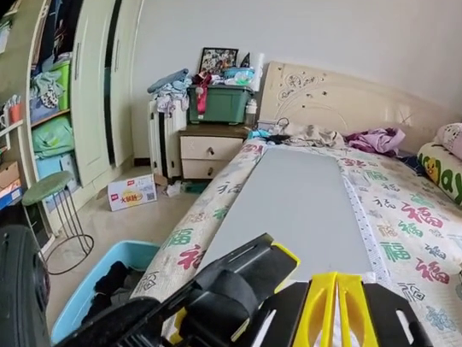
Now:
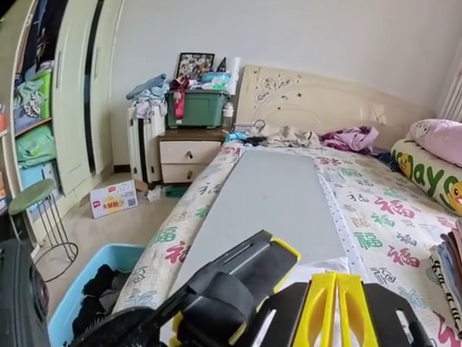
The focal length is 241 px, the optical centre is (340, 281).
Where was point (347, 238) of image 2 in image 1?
[373, 249]
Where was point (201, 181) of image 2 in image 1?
[220, 179]
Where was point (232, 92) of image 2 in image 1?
[256, 89]
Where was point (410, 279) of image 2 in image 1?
[439, 296]
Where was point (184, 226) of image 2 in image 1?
[200, 227]
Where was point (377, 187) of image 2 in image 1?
[403, 192]
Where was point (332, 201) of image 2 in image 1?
[358, 206]
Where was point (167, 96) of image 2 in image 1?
[189, 90]
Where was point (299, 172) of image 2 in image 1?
[323, 173]
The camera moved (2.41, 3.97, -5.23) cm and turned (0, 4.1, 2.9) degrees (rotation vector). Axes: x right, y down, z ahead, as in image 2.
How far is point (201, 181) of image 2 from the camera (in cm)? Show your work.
Match in image 1: (220, 179)
Lens distortion: too large to triangulate
Depth by eye ≈ 101.7 cm
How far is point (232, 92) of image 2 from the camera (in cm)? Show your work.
Match in image 1: (256, 89)
Lens distortion: too large to triangulate
Depth by eye ≈ 168.4 cm
